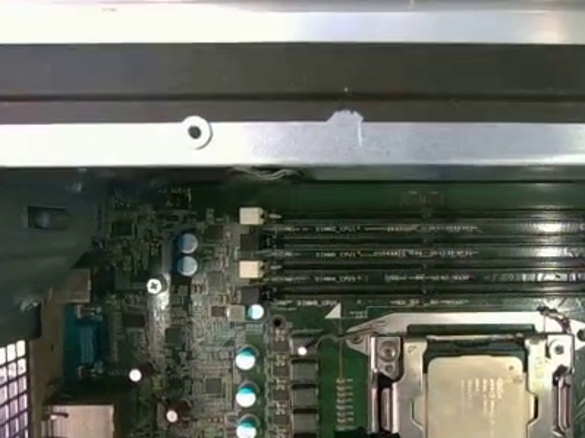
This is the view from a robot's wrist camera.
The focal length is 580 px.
Q: How far does the surface at <37, 76> lie from the point of view of this shot, in mm? No need to be exact.
A: 92mm.
Q: Please tell me whether the surface at <2, 264> or the surface at <346, 359> is farther from the camera.
A: The surface at <346, 359>.
Q: Would you say the surface at <214, 375> or the surface at <25, 394> is farther from the camera?
A: The surface at <214, 375>.
Q: What's the distance between the surface at <24, 5> and the surface at <214, 375>, in mm? No need to be exact.
A: 186mm.
Q: distance from camera to the surface at <406, 257>, in mm? No need to be exact.
A: 237mm.
Q: From where this photo was taken, how far away is the surface at <24, 5>, in mm? No need to be exact.
A: 270mm.
